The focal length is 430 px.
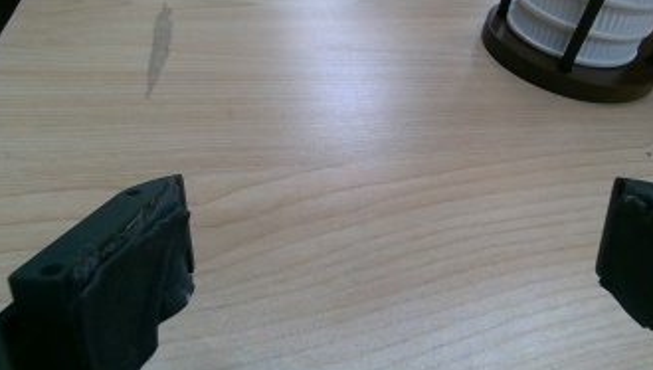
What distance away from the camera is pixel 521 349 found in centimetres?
12.7

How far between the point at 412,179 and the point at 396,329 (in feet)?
0.218

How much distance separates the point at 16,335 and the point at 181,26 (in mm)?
216

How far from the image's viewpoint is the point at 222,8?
0.263 m

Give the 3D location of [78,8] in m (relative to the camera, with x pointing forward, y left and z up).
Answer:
(0.247, 0.138, 0.098)

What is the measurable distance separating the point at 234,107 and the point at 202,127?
1.9cm

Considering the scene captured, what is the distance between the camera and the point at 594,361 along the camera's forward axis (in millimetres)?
126

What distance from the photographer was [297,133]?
18.9cm

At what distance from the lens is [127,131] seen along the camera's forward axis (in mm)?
181

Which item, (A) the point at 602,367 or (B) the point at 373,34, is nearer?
(A) the point at 602,367

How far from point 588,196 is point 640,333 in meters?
0.061

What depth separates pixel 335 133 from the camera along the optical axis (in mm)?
191

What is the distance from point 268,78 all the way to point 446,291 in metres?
0.135

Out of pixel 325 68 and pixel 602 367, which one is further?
pixel 325 68

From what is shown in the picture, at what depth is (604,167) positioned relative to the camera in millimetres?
191

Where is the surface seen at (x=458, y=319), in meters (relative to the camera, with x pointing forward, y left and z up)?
(0.133, -0.042, -0.042)

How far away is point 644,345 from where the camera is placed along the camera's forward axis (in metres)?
0.131

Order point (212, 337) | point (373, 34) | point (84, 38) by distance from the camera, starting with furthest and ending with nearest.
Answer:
1. point (373, 34)
2. point (84, 38)
3. point (212, 337)

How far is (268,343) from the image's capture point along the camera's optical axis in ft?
0.406

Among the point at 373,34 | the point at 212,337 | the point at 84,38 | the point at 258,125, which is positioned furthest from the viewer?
the point at 373,34

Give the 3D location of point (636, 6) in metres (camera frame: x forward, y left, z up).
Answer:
(0.206, -0.155, 0.090)

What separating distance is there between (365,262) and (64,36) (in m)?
0.197

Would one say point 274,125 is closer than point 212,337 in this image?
No
